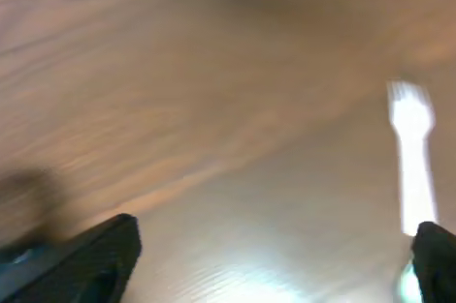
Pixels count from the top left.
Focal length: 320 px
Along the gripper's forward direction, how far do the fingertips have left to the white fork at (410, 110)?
Around 23.7 cm.

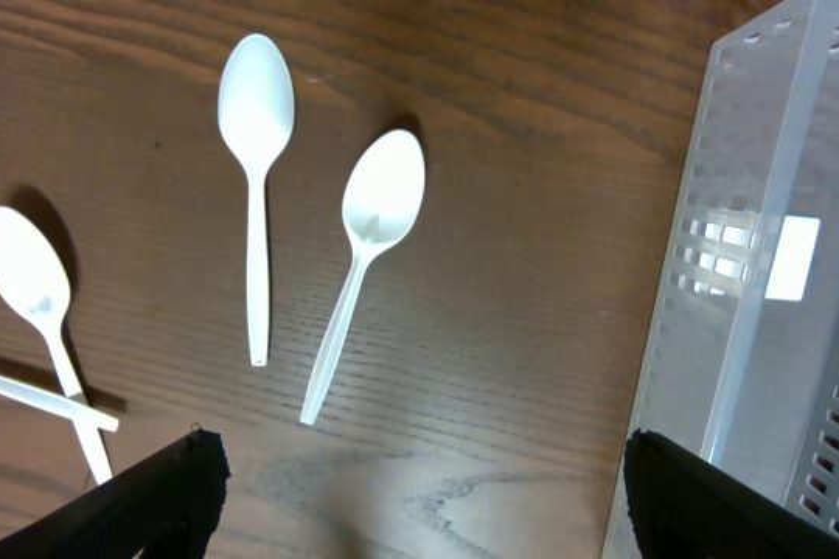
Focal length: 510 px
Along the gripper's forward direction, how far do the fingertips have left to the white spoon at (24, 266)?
Around 16.0 cm.

